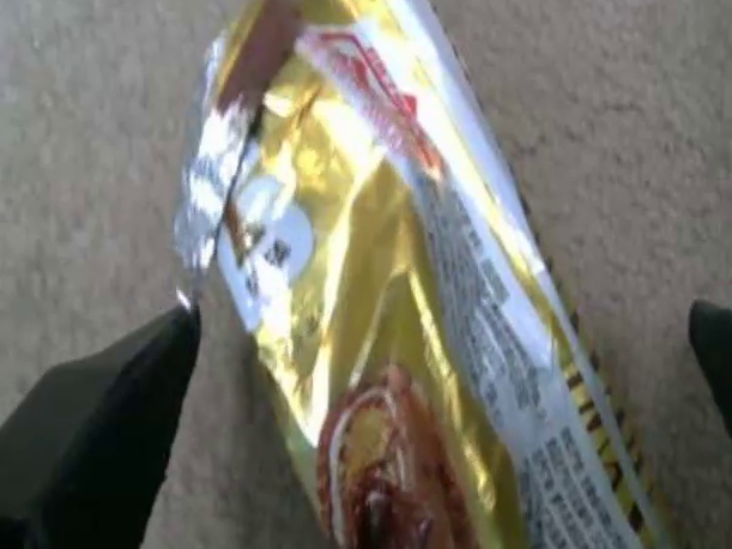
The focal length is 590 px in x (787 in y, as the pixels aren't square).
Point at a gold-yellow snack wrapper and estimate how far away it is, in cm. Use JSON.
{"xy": [417, 367], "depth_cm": 10.6}
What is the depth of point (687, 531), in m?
0.136
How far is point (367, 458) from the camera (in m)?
0.108
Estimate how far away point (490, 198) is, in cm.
12.6
